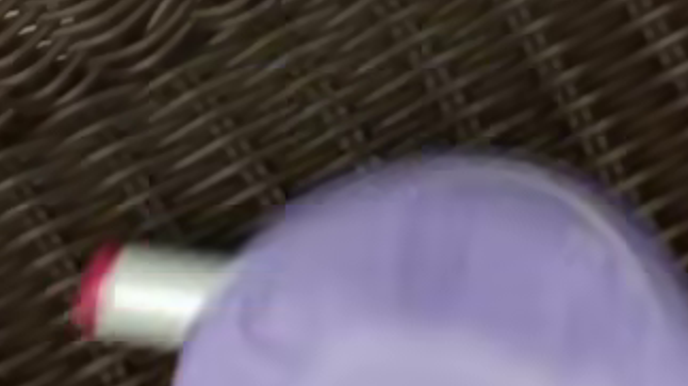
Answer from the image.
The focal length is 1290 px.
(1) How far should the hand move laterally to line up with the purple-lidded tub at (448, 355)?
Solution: 1.8cm right
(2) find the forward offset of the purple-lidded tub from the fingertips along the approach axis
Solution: 4.7cm
